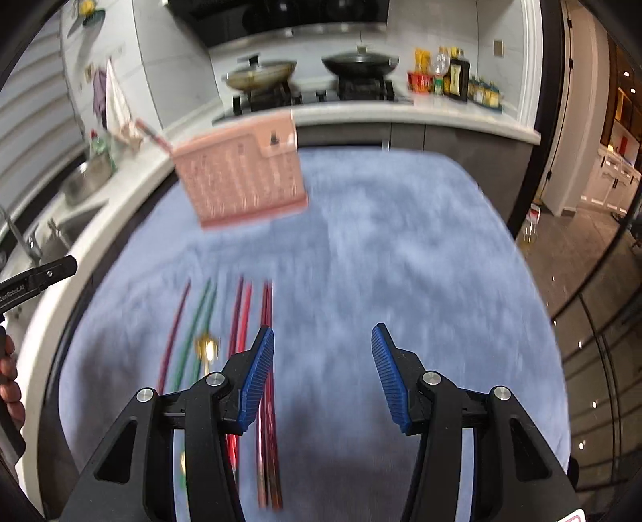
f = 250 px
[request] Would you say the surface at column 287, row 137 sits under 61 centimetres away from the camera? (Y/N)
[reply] Y
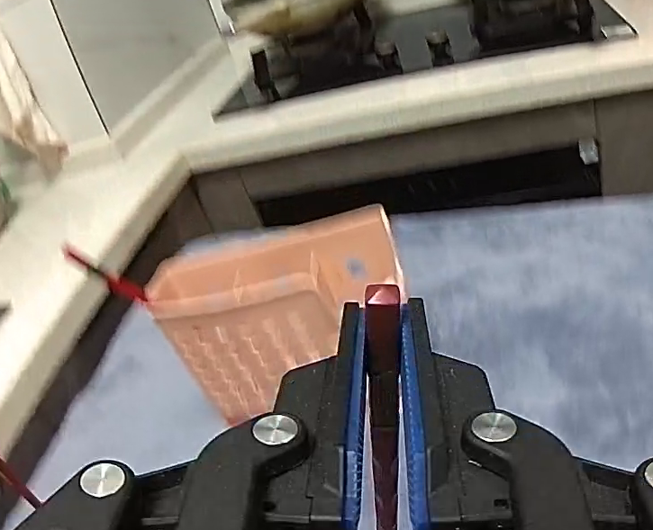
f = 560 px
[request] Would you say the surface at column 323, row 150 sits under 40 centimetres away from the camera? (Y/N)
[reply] N
